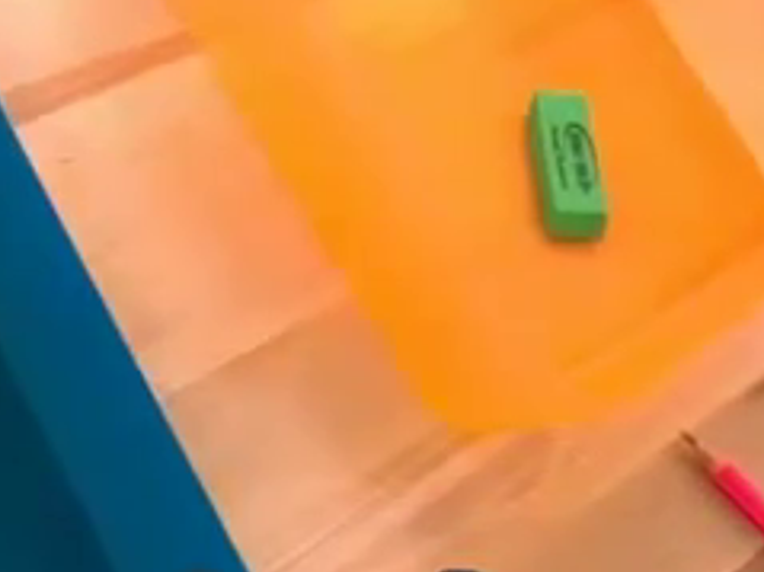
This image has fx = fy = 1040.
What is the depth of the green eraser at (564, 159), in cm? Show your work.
Actual span ≈ 5.1 cm
Opposite edges: (551, 91), (581, 242)
Span in pixels = √((581 - 551)² + (242 - 91)²) = 154 px
Distance from the camera = focal length × actual span / span in pixels = 1040 × 5.1 / 154 = 34.4 cm
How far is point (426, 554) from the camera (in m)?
0.297
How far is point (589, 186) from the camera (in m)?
0.334
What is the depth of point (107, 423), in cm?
24.6
